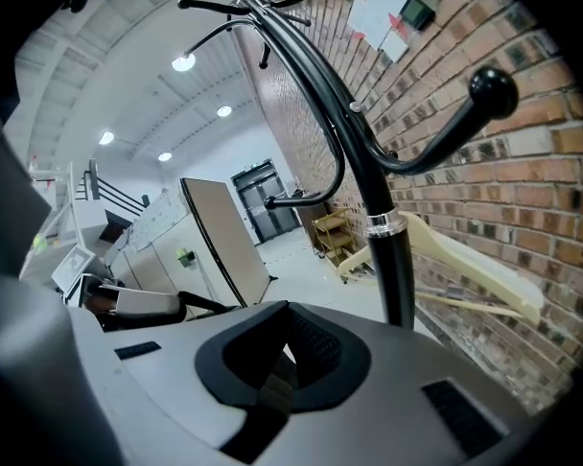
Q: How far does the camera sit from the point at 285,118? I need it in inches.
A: 79.9 inches, roughly.
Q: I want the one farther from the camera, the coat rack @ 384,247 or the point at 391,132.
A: The point at 391,132 is further away.
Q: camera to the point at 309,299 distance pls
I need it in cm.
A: Maybe 148.0 centimetres.
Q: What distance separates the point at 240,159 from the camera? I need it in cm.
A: It's 473.6 centimetres away.
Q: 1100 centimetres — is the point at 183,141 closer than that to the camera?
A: yes
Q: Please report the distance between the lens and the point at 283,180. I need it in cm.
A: It's roughly 485.7 centimetres from the lens.
